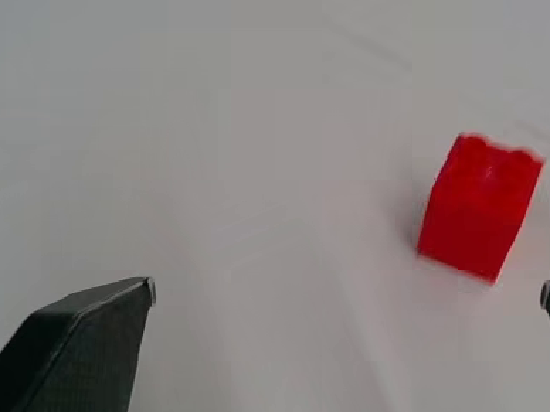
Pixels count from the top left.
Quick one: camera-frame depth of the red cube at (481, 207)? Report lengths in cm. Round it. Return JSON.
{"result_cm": 18}

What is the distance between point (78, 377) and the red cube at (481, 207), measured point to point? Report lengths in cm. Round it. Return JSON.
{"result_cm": 15}

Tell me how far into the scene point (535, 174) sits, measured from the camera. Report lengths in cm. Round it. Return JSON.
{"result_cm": 19}

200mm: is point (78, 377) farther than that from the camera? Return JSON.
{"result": false}

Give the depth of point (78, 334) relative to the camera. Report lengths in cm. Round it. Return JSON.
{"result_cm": 7}

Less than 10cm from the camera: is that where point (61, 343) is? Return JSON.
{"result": true}

